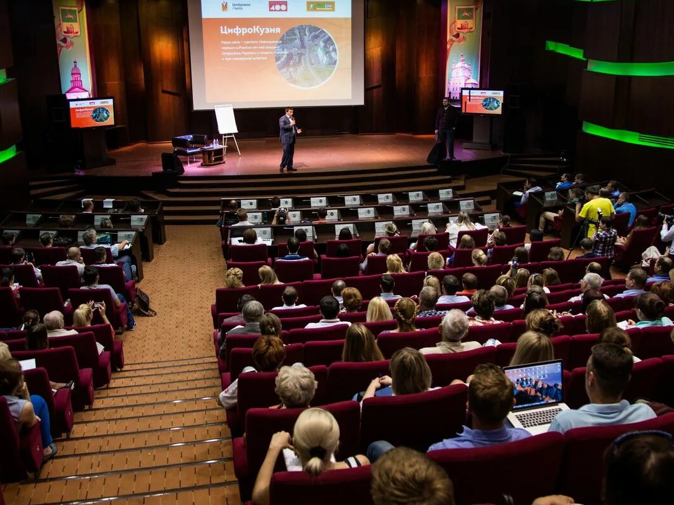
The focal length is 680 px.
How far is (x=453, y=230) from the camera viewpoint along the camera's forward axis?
9867mm

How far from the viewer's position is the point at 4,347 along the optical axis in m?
4.23

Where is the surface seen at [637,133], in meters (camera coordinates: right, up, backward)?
(5.83, 2.32, -13.12)

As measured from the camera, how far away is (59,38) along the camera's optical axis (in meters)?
16.0

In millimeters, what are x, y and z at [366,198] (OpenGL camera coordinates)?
(544, 1006, -12527)

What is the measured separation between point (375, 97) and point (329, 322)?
15217 millimetres

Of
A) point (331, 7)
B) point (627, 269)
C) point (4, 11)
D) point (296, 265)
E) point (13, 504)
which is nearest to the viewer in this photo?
point (13, 504)

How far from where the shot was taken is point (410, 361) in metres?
3.27

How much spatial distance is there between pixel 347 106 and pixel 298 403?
1659 cm

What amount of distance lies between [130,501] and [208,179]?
35.4ft

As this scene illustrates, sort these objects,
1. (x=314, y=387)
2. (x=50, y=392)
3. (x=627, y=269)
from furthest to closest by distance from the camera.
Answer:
(x=627, y=269) > (x=50, y=392) > (x=314, y=387)

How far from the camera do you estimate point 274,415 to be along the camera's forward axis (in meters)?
3.21

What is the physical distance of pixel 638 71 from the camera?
1293cm

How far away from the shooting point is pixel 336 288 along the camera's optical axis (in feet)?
20.1

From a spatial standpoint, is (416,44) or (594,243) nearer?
(594,243)

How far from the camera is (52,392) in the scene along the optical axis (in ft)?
15.6

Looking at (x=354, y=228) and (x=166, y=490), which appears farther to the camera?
(x=354, y=228)

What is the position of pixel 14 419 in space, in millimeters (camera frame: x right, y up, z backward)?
(-1910, -987, -3987)

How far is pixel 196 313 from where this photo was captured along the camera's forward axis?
8726 millimetres

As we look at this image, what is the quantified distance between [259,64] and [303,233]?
8225 mm

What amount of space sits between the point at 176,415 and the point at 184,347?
2.35 meters

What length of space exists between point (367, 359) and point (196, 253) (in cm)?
781
